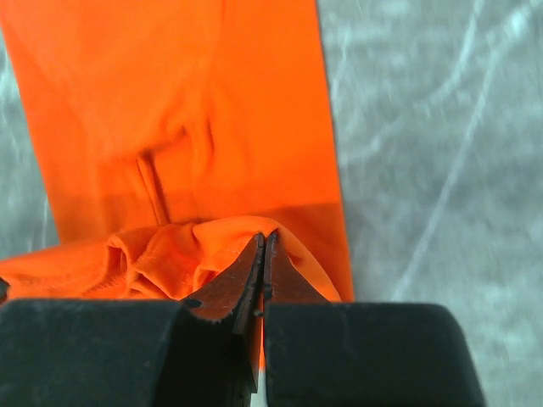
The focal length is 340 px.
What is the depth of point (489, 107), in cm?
22.4
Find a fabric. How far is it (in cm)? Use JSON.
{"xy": [180, 123], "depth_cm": 24.1}
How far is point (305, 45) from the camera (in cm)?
22.7
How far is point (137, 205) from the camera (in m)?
0.256
